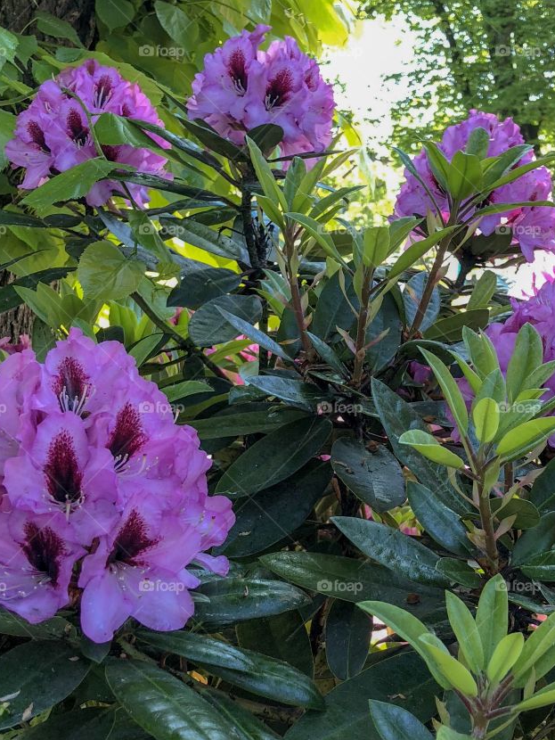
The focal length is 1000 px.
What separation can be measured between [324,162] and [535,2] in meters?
11.2

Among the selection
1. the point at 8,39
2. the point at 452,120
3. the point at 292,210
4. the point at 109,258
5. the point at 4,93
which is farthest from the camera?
the point at 452,120

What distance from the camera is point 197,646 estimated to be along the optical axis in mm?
577

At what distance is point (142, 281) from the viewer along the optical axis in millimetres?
992

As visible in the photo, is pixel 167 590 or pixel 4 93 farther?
pixel 4 93

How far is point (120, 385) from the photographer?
0.58 m

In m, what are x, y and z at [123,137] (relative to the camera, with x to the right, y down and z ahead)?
(-0.16, -0.24, 1.06)

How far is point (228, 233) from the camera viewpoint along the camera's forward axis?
112 centimetres

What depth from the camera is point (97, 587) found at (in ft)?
1.78

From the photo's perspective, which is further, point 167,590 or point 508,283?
point 508,283

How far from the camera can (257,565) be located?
0.72 metres

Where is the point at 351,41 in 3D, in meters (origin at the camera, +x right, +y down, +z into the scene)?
(0.17, -0.76, 2.29)

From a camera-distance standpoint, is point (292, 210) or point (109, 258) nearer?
point (292, 210)

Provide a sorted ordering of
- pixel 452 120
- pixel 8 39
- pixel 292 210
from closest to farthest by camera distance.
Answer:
1. pixel 292 210
2. pixel 8 39
3. pixel 452 120

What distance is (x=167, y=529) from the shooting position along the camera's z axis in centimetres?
56

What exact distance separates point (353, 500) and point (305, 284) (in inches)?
9.9

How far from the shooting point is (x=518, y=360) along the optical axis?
1.98ft

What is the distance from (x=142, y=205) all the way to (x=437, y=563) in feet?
2.48

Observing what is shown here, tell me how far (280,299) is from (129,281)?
186 mm

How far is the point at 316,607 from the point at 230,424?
15 centimetres

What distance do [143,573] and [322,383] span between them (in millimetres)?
295

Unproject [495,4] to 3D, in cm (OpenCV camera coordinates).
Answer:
(243, -406, 1097)

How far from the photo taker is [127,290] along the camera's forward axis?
0.96 metres
